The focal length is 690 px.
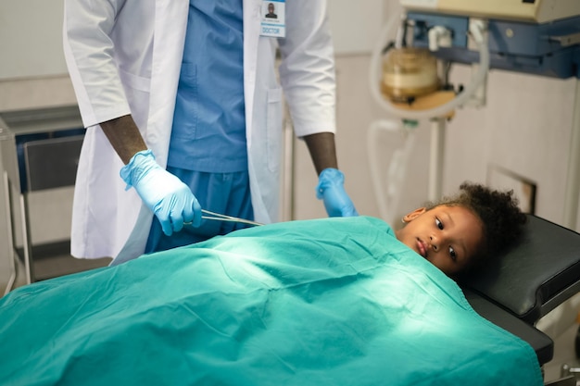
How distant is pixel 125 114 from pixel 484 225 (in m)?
0.92

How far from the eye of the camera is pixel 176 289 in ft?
4.25

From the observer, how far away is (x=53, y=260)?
2580 millimetres

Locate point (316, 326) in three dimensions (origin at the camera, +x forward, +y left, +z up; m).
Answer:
(1.29, -0.05, -0.25)

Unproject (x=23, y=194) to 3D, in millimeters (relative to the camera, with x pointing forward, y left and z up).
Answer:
(2205, 845, -6)

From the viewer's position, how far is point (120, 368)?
3.78ft

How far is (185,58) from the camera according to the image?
1610 millimetres

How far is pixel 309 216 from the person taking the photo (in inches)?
134

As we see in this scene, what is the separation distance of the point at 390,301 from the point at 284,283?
8.6 inches

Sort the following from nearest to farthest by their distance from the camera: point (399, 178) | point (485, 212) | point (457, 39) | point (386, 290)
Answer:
1. point (386, 290)
2. point (485, 212)
3. point (457, 39)
4. point (399, 178)

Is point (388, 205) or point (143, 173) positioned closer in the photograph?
point (143, 173)

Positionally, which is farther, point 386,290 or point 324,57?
point 324,57

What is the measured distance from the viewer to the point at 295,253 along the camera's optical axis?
1479 mm

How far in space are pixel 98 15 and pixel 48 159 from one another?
88 centimetres

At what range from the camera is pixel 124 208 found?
1.70m

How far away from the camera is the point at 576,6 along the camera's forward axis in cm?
215

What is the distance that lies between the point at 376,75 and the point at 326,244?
127cm

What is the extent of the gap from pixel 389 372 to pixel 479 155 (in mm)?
2293

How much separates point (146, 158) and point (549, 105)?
1.90m

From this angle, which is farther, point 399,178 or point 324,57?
point 399,178

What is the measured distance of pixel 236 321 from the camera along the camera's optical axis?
4.16 feet

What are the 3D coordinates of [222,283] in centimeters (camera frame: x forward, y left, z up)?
(133, 13, -17)

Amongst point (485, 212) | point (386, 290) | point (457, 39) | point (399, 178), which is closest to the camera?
point (386, 290)
